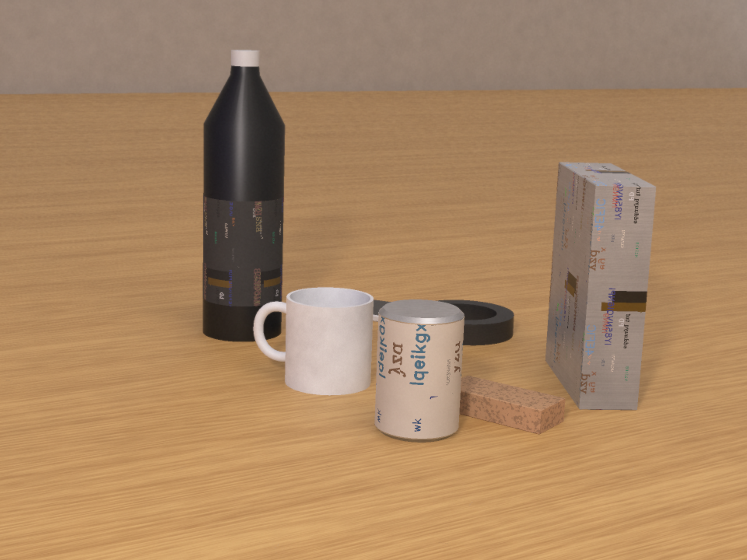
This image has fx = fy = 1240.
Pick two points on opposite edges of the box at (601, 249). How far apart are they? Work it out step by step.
Actual size ≈ 25.0 cm
Endpoints: (591, 409), (608, 163)
Size in pixels = sqrt((608 - 591)^2 + (409 - 163)^2) = 247 px
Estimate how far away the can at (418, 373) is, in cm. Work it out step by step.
Actual size ≈ 12.4 cm
Endpoints: (416, 442), (421, 300)
Size in pixels = sqrt((421 - 416)^2 + (442 - 300)^2) = 142 px
Depth = focal length * actual size / size in pixels = 1240 * 12.4 / 142 = 108.3 cm
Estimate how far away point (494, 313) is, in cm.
142.9
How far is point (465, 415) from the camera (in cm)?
113.3
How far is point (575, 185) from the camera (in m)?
1.194
